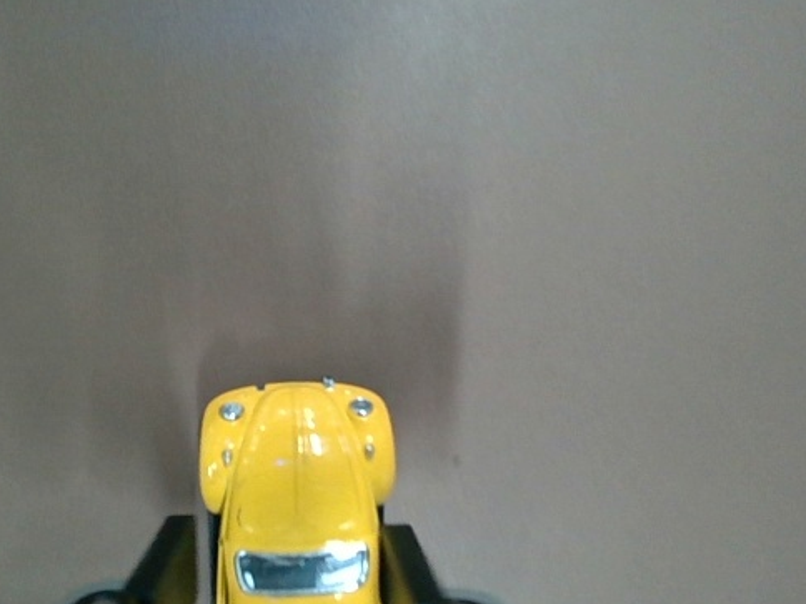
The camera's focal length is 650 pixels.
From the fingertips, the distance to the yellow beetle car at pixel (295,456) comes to 4 cm.
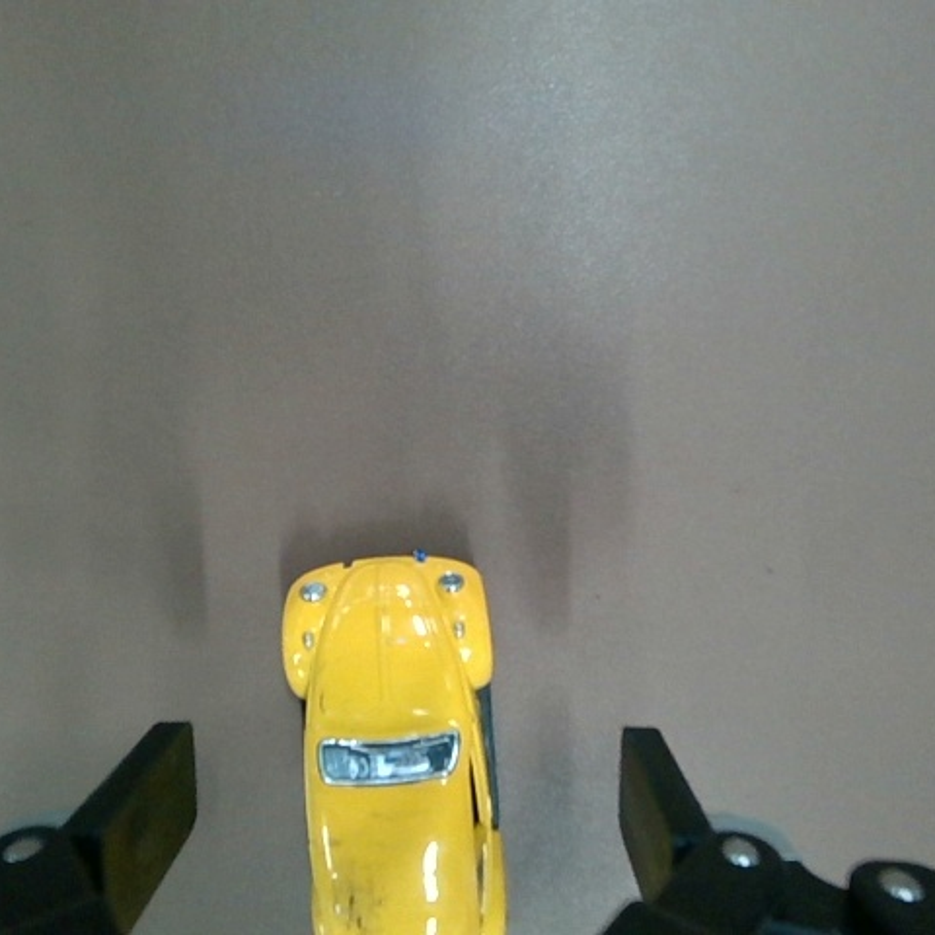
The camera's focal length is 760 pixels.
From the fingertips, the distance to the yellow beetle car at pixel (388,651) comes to 2 cm.
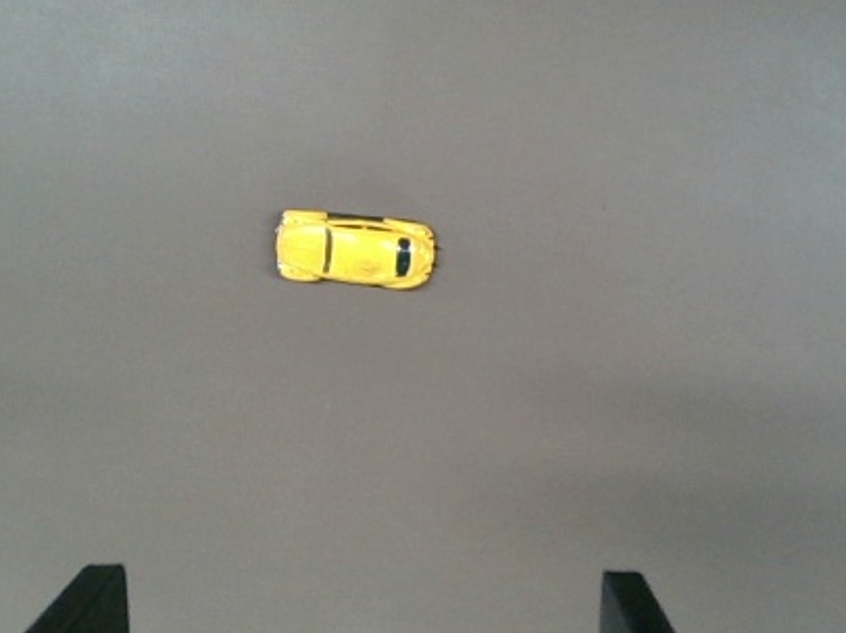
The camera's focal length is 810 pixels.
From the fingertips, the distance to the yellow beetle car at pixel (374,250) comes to 37 cm.
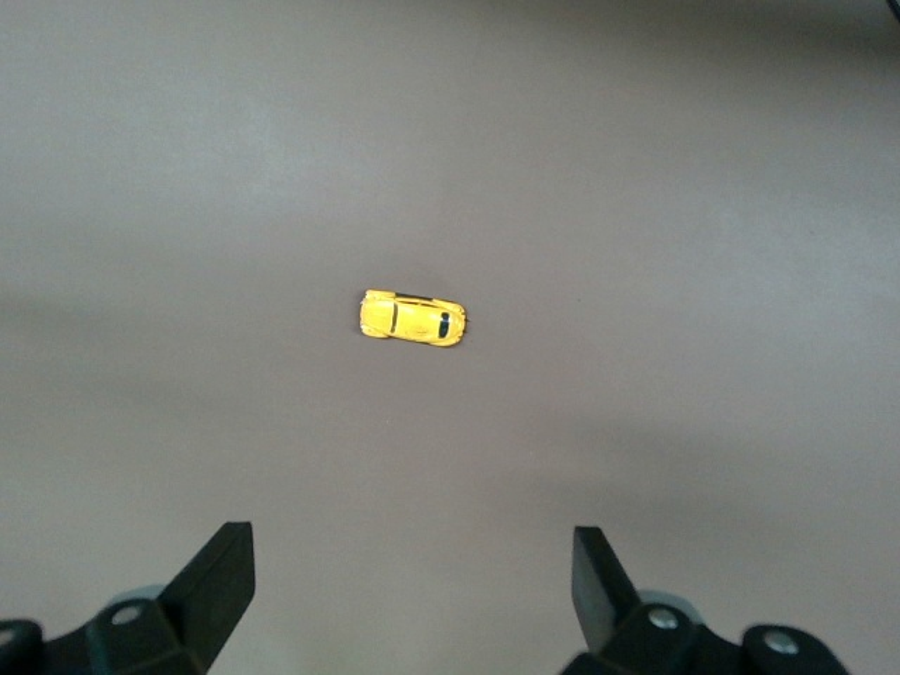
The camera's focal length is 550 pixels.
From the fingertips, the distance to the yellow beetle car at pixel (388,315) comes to 39 cm.
